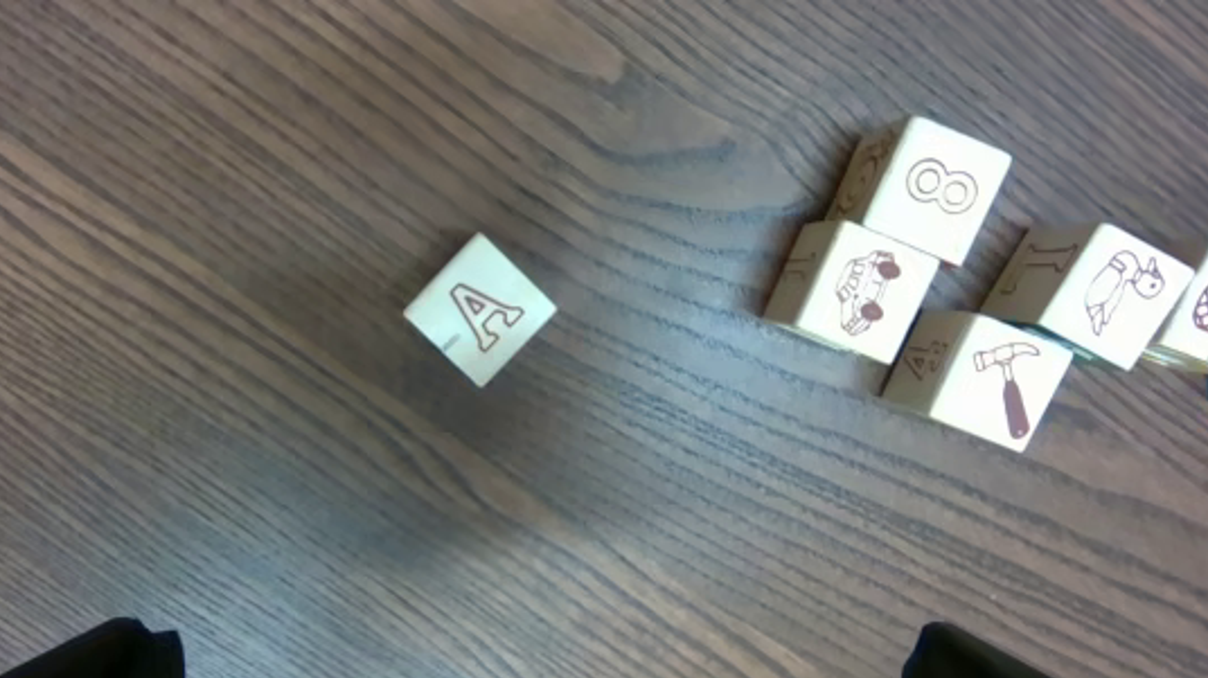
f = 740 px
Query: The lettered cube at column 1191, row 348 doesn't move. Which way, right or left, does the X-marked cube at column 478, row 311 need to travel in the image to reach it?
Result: Right.
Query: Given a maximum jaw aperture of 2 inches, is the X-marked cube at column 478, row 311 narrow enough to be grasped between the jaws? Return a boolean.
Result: True
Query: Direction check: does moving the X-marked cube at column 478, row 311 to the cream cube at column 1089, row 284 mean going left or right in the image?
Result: Right.
